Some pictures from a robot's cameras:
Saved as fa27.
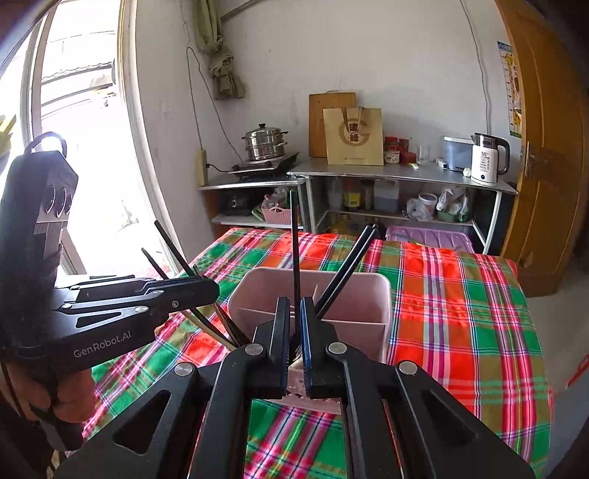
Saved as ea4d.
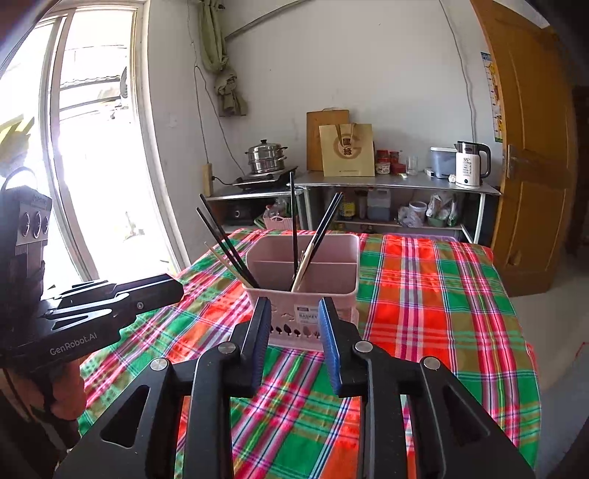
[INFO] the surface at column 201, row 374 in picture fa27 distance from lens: 0.07 meters.
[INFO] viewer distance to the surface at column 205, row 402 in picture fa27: 0.06 meters.
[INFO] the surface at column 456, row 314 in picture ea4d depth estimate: 0.29 meters.
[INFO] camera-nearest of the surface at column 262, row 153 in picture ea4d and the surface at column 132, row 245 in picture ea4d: The surface at column 262, row 153 in picture ea4d.
